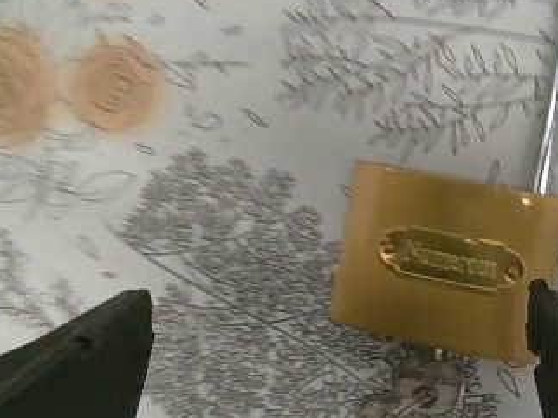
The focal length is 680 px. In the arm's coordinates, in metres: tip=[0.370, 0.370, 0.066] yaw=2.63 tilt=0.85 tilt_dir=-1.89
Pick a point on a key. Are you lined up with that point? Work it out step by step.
Key: at (432, 380)
Spot straight below the gripper: (369, 284)
Gap right in the image ≈ 0.016 m
Gap up in the image ≈ -0.030 m
Image right, in the arm's axes = (cos(yaw), sin(yaw)) = (cos(2.63), sin(2.63)) = (-0.872, 0.490)
Image up, in the arm's axes = (-sin(yaw), cos(yaw)) = (-0.490, -0.872)
Move = gap right * image right + gap up * image up = 0.016 * (-0.872, 0.490) + (-0.030) * (-0.490, -0.872) = (0.001, 0.034) m
New position = tip + move = (0.370, 0.370) + (0.001, 0.034) = (0.371, 0.404) m
Length of the move = sqrt(0.001^2 + 0.034^2) = 0.034 m
Lined up (within 0.02 m)? 0.034 >= 0.02, so no
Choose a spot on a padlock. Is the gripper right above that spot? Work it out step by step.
Padlock: at (442, 254)
Spot straight below the gripper: (369, 284)
Gap right in the image ≈ 0.019 m
Gap up in the image ≈ 0.009 m
Image right, in the arm's axes = (cos(yaw), sin(yaw)) = (cos(2.63), sin(2.63)) = (-0.872, 0.490)
Image up, in the arm's axes = (-sin(yaw), cos(yaw)) = (-0.490, -0.872)
Move = gap right * image right + gap up * image up = 0.019 * (-0.872, 0.490) + 0.009 * (-0.490, -0.872) = (-0.021, 0.001) m
New position = tip + move = (0.370, 0.370) + (-0.021, 0.001) = (0.349, 0.371) m
Length of the move = sqrt((-0.021)^2 + 0.001^2) = 0.021 m
Lined up (within 0.02 m)? 0.021 >= 0.02, so no
